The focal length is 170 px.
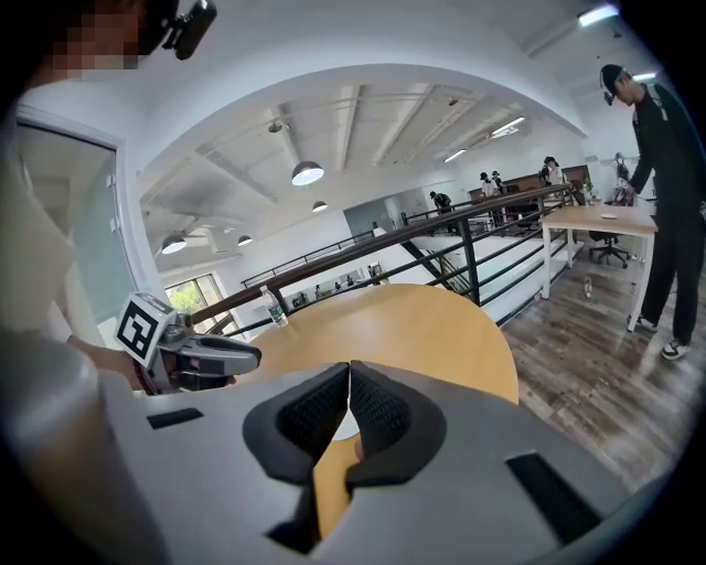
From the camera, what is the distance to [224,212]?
4.456 meters

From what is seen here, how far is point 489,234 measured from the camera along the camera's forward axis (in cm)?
109.0

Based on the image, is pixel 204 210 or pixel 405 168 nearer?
pixel 204 210

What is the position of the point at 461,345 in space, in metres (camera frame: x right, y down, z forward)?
(0.255, 0.158, 0.331)

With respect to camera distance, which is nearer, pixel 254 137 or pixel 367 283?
pixel 367 283

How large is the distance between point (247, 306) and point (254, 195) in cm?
418.2

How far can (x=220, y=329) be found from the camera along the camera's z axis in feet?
15.006

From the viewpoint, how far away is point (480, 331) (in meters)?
0.340

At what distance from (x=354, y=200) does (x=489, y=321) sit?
6.573 metres

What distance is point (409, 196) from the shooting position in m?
6.391

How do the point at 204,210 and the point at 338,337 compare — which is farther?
the point at 204,210

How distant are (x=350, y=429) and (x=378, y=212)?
692.8 cm

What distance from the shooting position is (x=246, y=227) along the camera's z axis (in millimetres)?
5709

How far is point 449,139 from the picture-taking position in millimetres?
4375

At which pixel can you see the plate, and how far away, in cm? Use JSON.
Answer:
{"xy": [344, 427], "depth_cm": 24.1}

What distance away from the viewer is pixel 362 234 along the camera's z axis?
650.8cm

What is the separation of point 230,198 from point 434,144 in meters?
7.015

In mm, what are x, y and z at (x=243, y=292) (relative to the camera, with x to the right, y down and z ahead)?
(-674, 94, 925)
